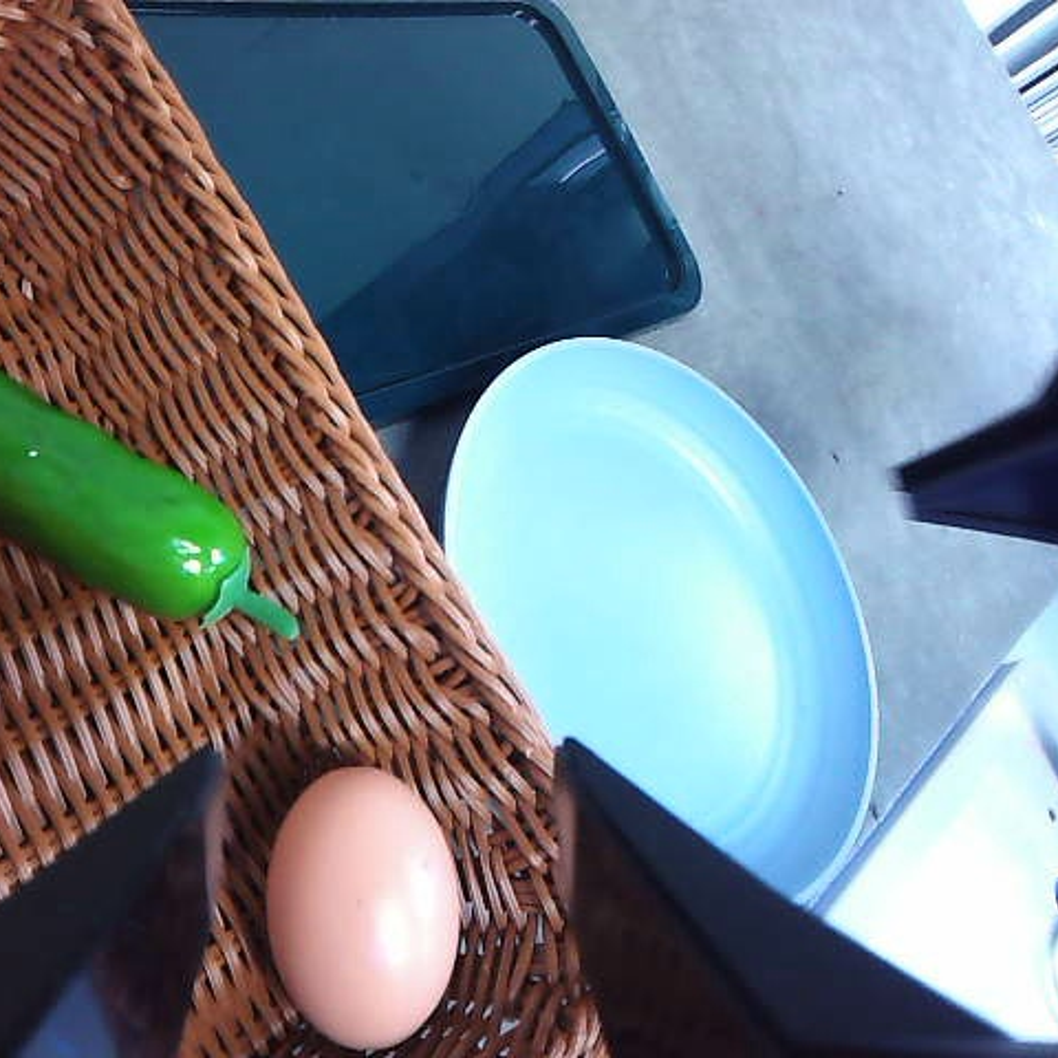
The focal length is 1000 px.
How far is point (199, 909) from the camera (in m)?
0.111
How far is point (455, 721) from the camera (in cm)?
24.3
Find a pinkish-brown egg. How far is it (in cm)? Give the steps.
Pixel: (362, 880)
Opposite edges: (267, 908), (459, 908)
Size in the image = 459 - 267 = 192 px
Physical size ~ 4.4 cm
Depth = focal length * physical size / size in the image = 1000 * 4.4 / 192 = 22.9 cm
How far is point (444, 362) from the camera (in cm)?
35.2
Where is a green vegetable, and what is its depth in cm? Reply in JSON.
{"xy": [122, 519], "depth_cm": 22.3}
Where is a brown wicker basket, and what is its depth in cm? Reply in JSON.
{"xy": [1, 155], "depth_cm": 26.0}
